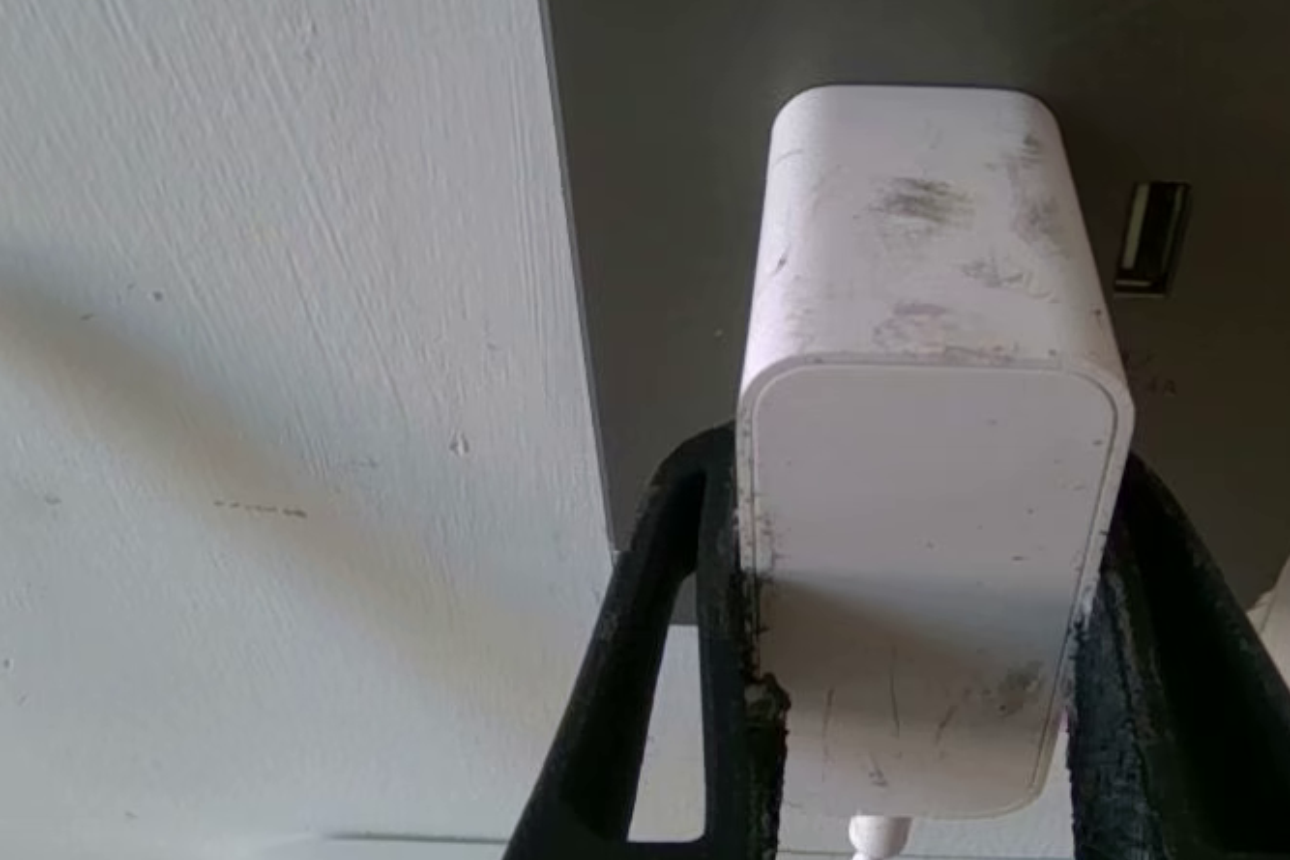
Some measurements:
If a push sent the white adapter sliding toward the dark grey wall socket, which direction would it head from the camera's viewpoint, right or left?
right

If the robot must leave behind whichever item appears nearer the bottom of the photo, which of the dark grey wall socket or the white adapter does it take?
the dark grey wall socket

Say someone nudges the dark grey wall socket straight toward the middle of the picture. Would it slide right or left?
left

